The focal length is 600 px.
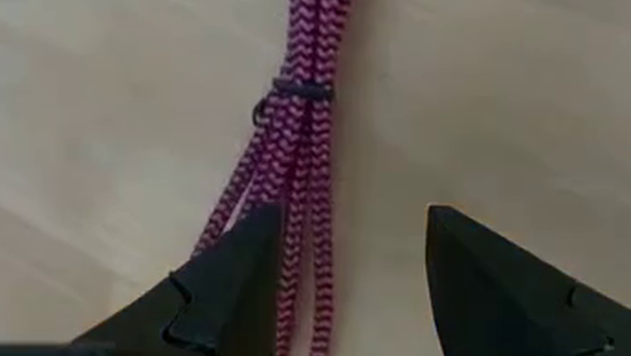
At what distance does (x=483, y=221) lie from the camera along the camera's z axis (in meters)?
0.117

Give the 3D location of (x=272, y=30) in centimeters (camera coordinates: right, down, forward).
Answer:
(-0.9, -3.1, 12.3)

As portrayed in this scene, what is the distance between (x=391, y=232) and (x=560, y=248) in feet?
0.104

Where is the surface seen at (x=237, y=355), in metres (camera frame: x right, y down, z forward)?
(-0.009, 0.020, 0.069)

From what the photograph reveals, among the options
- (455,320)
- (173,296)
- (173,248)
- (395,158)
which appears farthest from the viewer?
(173,248)

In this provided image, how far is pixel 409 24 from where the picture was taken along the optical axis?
0.114 m

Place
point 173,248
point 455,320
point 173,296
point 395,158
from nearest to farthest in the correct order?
1. point 173,296
2. point 455,320
3. point 395,158
4. point 173,248

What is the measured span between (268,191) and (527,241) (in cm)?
5.1

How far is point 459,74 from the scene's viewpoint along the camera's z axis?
0.113 meters

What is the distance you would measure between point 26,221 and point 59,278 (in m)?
0.017

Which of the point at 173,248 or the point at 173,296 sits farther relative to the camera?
the point at 173,248

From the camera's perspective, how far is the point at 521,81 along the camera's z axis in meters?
0.110

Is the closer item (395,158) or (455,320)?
(455,320)

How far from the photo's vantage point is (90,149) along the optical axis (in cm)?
14.4

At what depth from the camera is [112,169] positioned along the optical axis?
0.143 meters

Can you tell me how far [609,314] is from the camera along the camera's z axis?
0.069m

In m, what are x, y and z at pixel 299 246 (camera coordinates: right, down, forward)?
(-0.003, 0.014, 0.125)

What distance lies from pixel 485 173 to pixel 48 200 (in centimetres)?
10.8

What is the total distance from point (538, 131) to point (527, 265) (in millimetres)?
37

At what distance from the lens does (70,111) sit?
144 millimetres

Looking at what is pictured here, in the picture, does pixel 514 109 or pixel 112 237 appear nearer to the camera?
pixel 514 109

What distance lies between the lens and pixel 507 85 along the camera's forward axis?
111 mm

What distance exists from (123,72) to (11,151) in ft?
0.137
